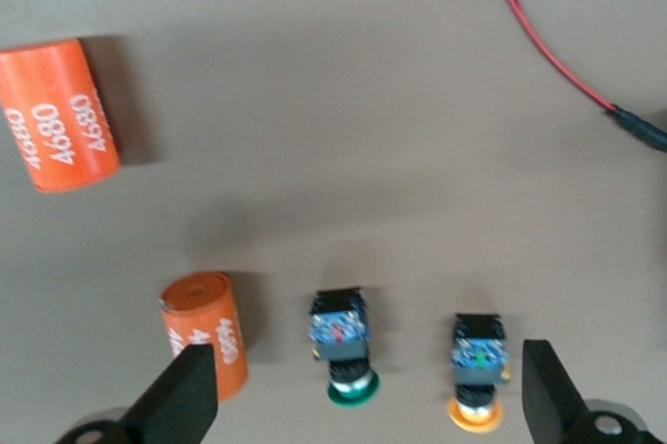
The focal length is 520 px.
the orange cylinder at (43, 84) offset from gripper (L/R): 18.5 cm to the left
the orange cylinder at (43, 84) vertical misalignment, end effector frame: 9.1 cm up
the orange cylinder at (43, 84) camera distance: 27.9 cm
